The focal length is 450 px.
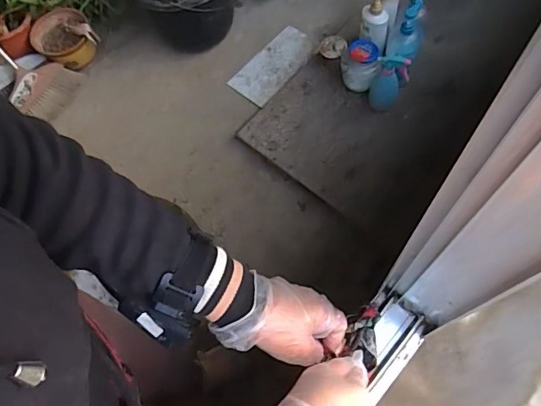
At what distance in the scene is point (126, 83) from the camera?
1.522 m

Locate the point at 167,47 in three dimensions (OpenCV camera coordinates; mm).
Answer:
(-347, -524, 1539)

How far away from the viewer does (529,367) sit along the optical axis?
3.641 ft

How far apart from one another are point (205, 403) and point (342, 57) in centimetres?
96.1

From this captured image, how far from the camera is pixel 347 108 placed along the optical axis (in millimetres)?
1331

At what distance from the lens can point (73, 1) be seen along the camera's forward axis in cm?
143.6

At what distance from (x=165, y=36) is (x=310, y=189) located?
2.469ft

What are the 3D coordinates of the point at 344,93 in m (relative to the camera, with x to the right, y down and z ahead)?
(0.219, -0.324, 1.334)

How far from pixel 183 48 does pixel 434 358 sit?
3.986 feet

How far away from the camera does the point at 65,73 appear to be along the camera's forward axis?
1451 mm

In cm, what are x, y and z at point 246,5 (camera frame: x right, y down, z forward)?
(-8.1, -66.0, 152.2)

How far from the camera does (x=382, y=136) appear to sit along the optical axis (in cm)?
129.7

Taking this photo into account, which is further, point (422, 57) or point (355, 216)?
point (422, 57)

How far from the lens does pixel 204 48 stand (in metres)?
1.513

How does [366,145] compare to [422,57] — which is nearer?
[366,145]

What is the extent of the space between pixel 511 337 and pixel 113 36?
1.511 meters

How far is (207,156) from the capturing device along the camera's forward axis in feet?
4.472

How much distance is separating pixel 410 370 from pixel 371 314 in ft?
2.528

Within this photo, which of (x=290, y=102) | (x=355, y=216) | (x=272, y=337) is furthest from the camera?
(x=290, y=102)

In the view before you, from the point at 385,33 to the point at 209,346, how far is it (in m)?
0.947

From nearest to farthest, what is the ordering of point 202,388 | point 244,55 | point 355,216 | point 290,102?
point 202,388 → point 355,216 → point 290,102 → point 244,55

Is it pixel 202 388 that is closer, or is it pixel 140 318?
pixel 140 318

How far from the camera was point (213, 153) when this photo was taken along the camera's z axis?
1361mm
